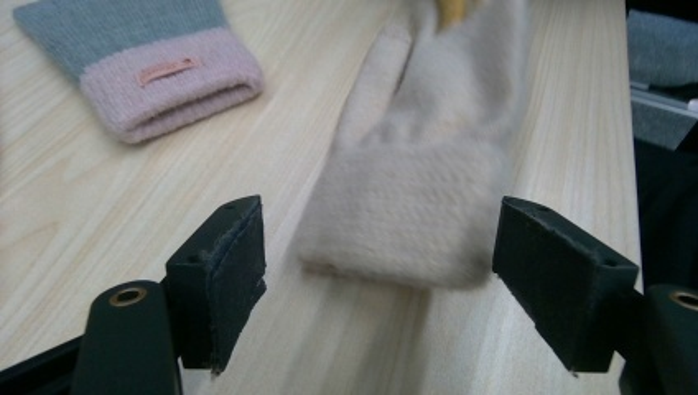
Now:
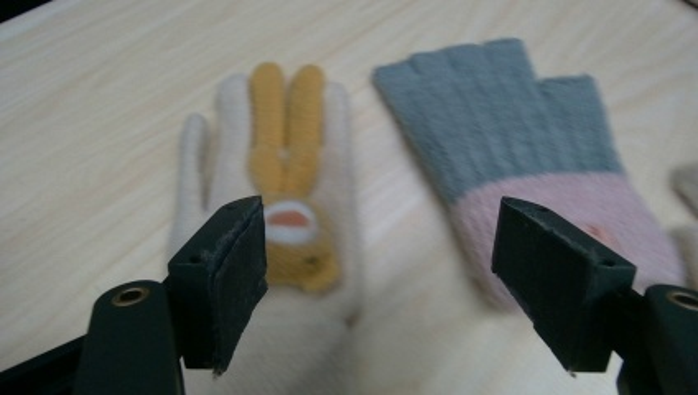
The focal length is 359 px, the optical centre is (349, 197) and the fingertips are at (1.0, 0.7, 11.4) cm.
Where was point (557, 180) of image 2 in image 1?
[167, 42]
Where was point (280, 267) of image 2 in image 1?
out of view
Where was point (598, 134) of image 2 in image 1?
[210, 8]
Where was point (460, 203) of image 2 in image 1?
[81, 78]
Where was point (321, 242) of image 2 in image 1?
out of view
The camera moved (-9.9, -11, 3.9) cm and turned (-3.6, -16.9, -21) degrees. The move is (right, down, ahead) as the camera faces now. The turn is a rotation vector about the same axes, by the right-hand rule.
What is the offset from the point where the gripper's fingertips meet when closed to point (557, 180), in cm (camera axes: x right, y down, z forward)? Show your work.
Match in image 1: (167, 42)
Lens distortion: small
Without the rotation = (167, 42) rotated by (3.6, 16.9, 21) degrees = (346, -7)
Disparity in x = 346 - 557 = -211 px
Pixels from centre = 346 - 349 = -3 px
Depth = (focal length * move right - pixels from centre * move ahead) / disparity = (359 * (-9.9) - (-3) * 3.9) / (-211) = (-3554.1 - (-11.7)) / (-211) = -3542.4 / (-211) = 16.8 cm
Right of the camera = (x - centre x) * depth / focal length = (557 - 349) * 16.8 / 359 = 9.7 cm
Down from the camera = (y - centre y) * depth / focal length = (180 - 197) * 16.8 / 359 = -0.8 cm
From the fingertips = (right, down, depth) - fingertips = (9.7, -0.8, 16.8) - (1.0, 0.7, 11.4) = (8.7, -1.5, 5.4) cm
Between the fingers? no
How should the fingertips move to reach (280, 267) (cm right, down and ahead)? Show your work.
Match in image 1: out of view, so can't triangulate
Estimated depth ~ 14.4 cm
Right of the camera = (x - centre x) * depth / focal length = (280 - 349) * 14.4 / 359 = -2.8 cm
Down from the camera = (y - centre y) * depth / focal length = (267 - 197) * 14.4 / 359 = 2.8 cm
From the fingertips = (right, down, depth) - fingertips = (-2.8, 2.8, 14.4) - (1.0, 0.7, 11.4) = (-3.8, 2.1, 3.0) cm
Between the fingers? no
